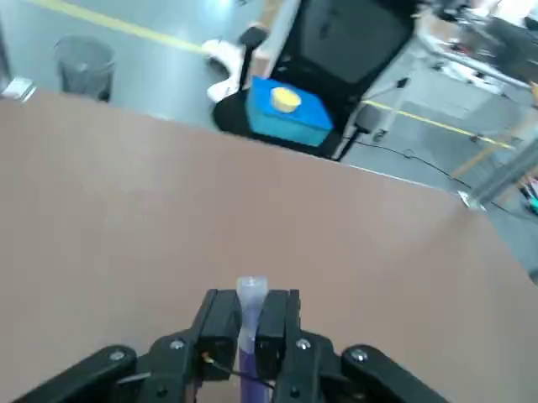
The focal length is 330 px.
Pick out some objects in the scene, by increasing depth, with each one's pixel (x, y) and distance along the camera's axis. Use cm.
yellow round object: [286, 100]; 126.4 cm
blue box: [310, 124]; 127.3 cm
black office chair: [334, 50]; 140.9 cm
gray trash can: [86, 65]; 152.4 cm

